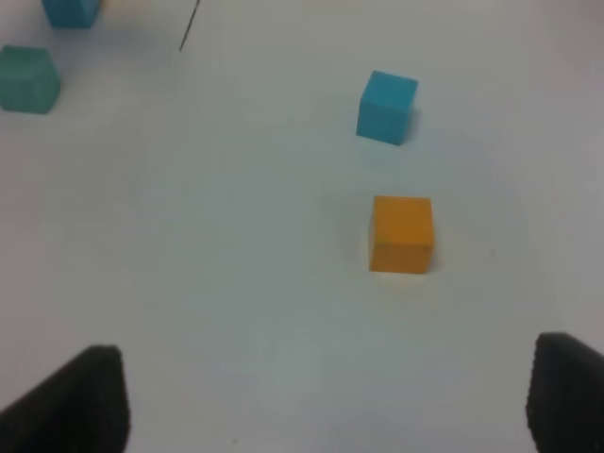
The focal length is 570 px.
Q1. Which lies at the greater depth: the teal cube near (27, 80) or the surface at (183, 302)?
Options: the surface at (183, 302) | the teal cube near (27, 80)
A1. the teal cube near (27, 80)

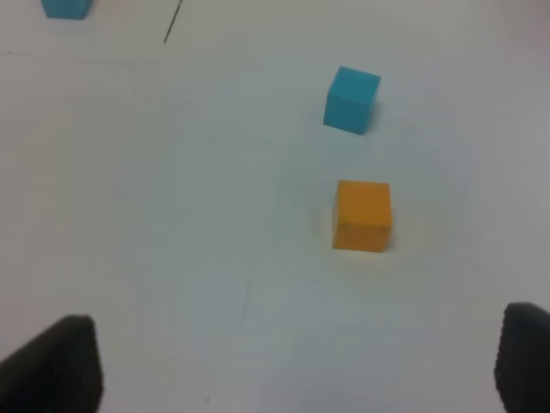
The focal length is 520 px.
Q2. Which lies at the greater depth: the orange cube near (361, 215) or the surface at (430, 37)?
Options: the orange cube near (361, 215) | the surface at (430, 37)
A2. the surface at (430, 37)

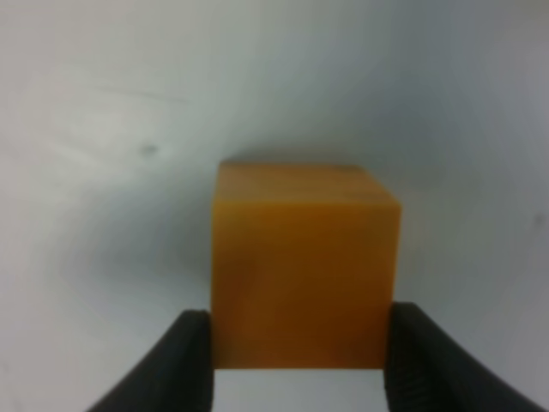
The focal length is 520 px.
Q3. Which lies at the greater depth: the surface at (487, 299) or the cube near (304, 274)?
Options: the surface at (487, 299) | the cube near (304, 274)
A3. the surface at (487, 299)

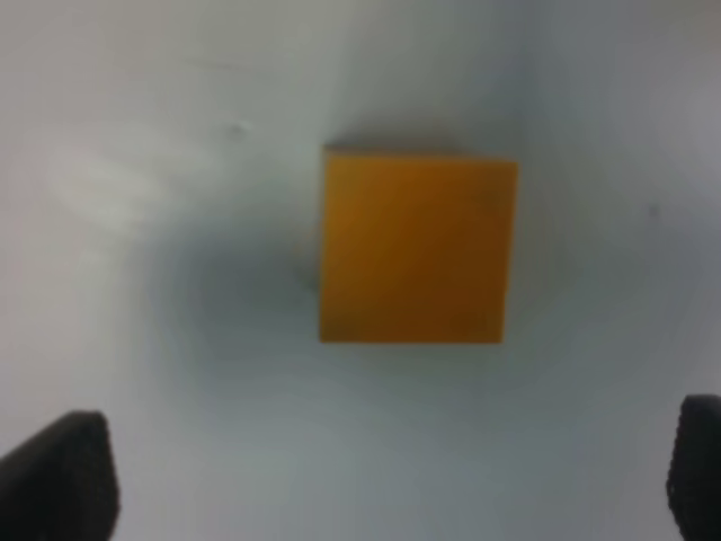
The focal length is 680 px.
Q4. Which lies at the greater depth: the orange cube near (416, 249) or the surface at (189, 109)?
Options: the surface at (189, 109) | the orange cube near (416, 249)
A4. the surface at (189, 109)

